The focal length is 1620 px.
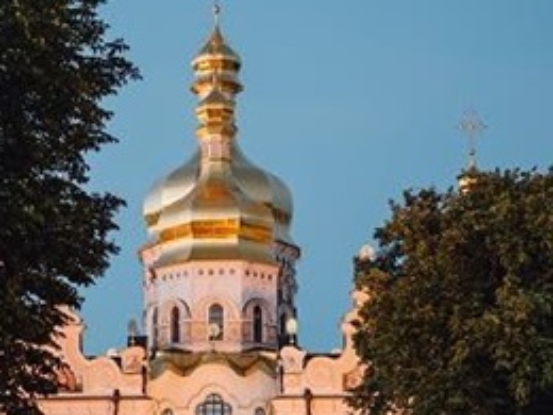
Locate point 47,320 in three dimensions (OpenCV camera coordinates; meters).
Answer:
(-3.10, 1.53, 21.89)

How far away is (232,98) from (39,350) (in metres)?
50.3

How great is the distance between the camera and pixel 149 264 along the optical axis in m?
69.4

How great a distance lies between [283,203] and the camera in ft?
233

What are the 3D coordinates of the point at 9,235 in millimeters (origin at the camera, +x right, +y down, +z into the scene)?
(-3292, 338, 19879)

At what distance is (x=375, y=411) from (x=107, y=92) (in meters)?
14.3

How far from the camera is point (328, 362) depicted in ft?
200

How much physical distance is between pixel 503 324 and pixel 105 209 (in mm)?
8819

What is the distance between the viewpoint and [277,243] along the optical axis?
7015cm

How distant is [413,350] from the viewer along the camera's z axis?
31.0 metres

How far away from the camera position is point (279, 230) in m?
70.9

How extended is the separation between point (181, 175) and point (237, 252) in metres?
4.75

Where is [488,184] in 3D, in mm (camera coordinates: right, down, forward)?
(4001, -438, 31262)

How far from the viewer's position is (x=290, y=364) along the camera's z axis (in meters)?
61.0

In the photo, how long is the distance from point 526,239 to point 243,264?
37601 millimetres

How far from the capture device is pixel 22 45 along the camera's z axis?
19843 millimetres

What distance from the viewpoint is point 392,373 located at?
31.5m

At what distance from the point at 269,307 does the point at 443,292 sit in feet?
121
